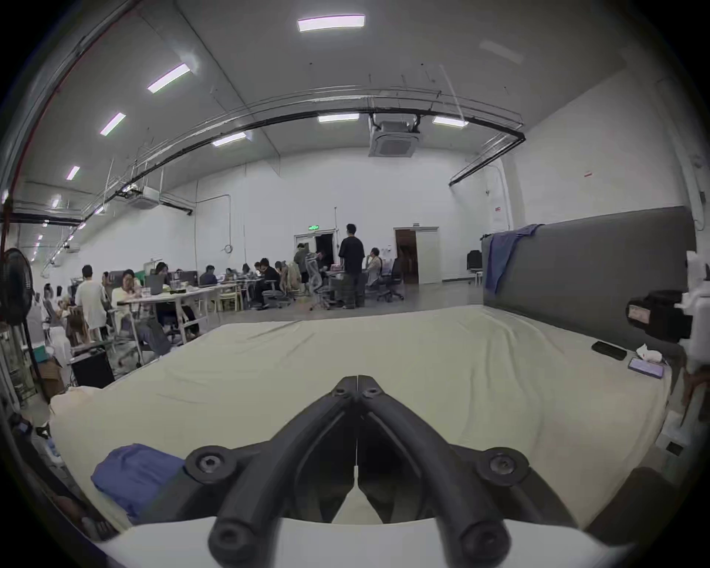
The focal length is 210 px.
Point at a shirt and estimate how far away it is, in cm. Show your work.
Position in the image: (351, 247)
Endpoints: (347, 273), (355, 237)
Span in the image = sqrt((355 - 347)**2 + (273 - 237)**2) = 37 px
Real span ~ 76.5 cm
Distance from the camera = focal length * real span / span in the image = 210 * 76.5 / 37 = 434.2 cm
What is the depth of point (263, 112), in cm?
407.1
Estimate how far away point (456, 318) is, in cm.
117.0
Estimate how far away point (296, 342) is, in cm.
98.8
